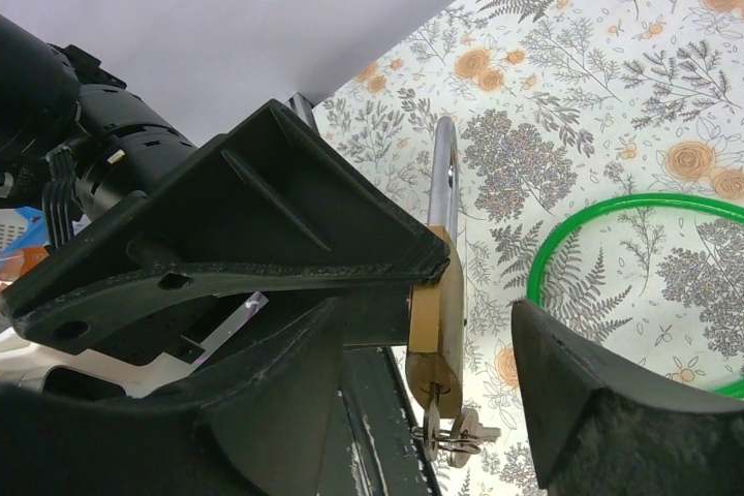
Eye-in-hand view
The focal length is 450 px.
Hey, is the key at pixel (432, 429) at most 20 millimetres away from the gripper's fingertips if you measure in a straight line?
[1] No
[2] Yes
1
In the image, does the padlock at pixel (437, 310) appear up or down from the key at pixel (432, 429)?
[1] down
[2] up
2
